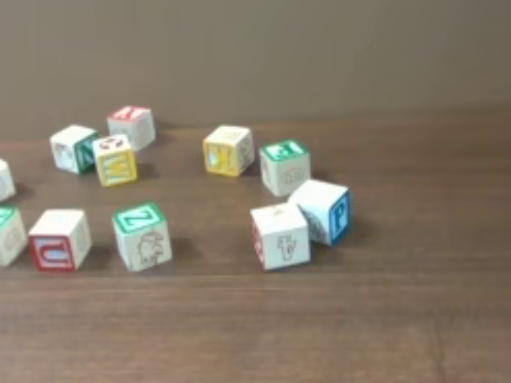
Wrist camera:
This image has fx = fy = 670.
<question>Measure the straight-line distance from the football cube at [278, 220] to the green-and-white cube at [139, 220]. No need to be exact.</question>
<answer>9 cm</answer>
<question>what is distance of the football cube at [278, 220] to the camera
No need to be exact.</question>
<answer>42 cm</answer>
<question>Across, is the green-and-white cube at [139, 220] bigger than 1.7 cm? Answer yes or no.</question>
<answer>yes</answer>
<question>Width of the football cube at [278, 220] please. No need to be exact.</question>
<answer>3 cm</answer>
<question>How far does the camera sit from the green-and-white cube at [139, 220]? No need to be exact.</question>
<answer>44 cm</answer>
